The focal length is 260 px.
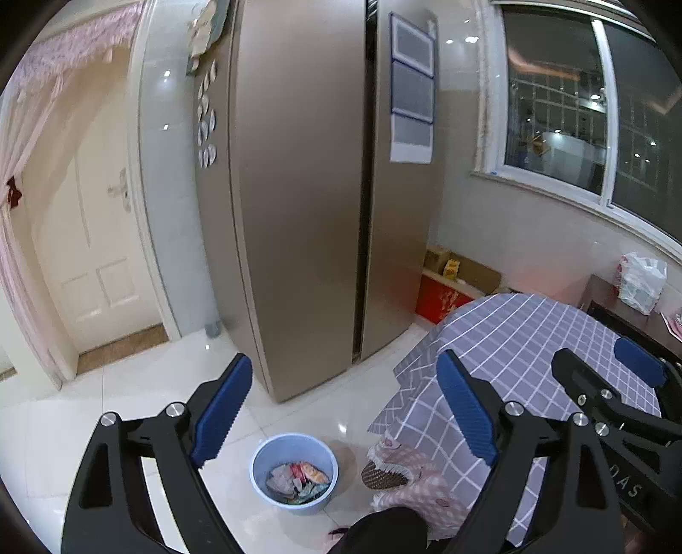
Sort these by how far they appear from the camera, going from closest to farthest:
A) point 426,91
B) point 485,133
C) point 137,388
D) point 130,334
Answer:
point 426,91, point 137,388, point 485,133, point 130,334

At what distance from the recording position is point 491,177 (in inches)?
46.57

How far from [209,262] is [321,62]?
106.9cm

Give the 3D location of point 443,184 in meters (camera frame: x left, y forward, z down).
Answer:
(-0.616, 1.455, -0.619)

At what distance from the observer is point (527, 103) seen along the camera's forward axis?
37.03 inches

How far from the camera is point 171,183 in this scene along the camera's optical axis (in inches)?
40.22

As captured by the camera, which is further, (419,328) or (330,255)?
(419,328)

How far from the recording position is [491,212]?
1.268 metres

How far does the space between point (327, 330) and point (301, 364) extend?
6.87 inches

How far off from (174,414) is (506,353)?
454 mm

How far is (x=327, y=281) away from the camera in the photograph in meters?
0.910

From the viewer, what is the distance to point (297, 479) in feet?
2.241

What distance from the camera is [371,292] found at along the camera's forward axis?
1.086 metres

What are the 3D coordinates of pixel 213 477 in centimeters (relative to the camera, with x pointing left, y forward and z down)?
(48.4, 69.1, 72.1)

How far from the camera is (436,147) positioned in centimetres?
101.6

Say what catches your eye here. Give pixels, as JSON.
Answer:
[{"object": "floor", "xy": [128, 396]}]

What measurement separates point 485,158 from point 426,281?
2.650ft

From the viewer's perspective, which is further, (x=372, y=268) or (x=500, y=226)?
(x=500, y=226)
